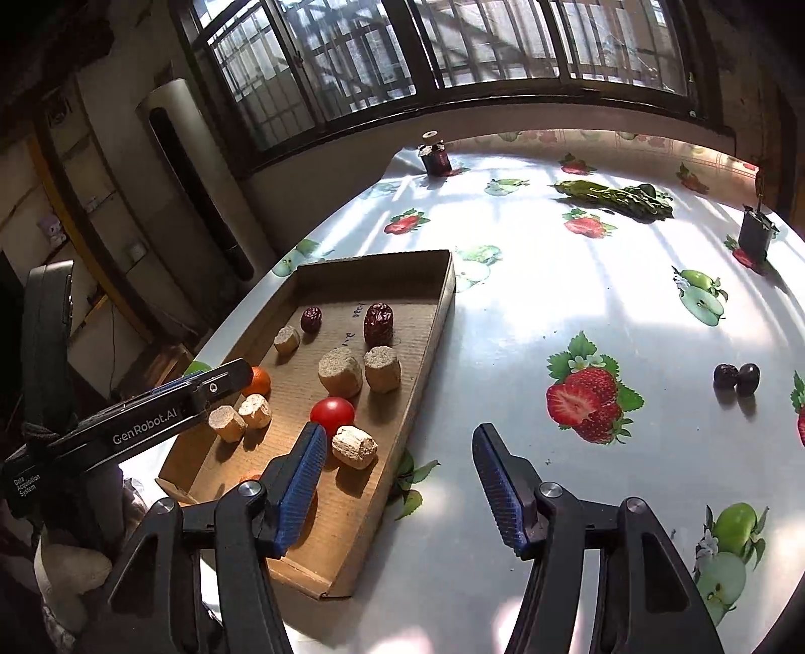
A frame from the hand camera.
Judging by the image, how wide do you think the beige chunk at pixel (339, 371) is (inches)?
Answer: 1.3 inches or so.
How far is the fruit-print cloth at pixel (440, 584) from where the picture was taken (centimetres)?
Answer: The depth is 13.4 centimetres.
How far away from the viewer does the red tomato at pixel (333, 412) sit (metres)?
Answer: Depth: 0.205 metres.
